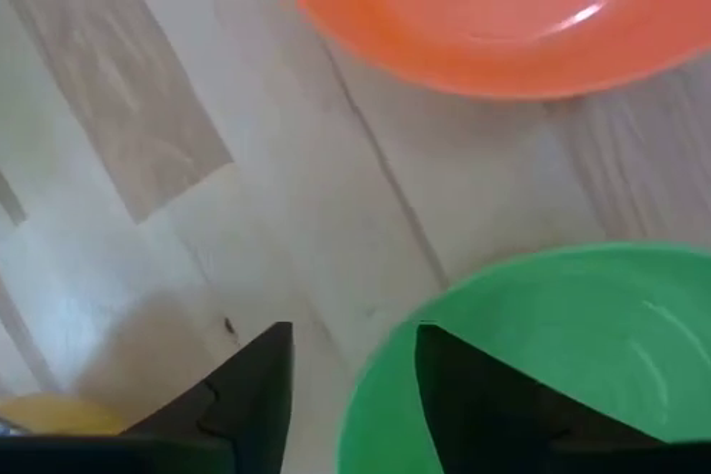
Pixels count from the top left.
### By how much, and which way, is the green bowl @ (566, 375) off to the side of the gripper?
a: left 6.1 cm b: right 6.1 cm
b: right 6.1 cm

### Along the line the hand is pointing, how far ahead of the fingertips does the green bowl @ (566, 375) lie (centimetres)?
1.7 cm

